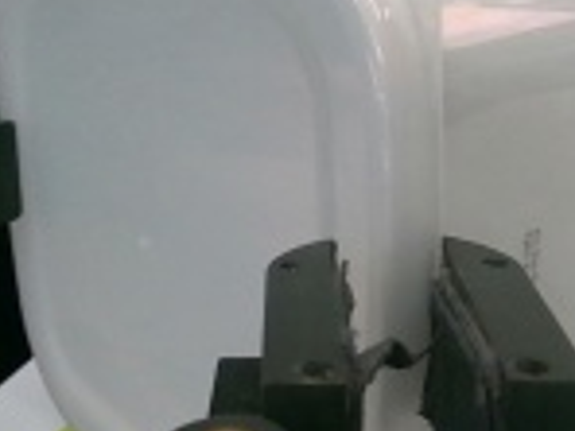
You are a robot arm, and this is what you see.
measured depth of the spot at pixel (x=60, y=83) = 19 centimetres
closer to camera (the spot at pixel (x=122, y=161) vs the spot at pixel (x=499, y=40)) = the spot at pixel (x=499, y=40)
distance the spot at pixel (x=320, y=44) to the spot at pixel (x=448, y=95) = 2 centimetres
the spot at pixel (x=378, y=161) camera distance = 10 centimetres
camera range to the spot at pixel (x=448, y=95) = 12 centimetres
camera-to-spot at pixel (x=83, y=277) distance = 19 centimetres
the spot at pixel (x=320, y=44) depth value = 11 centimetres
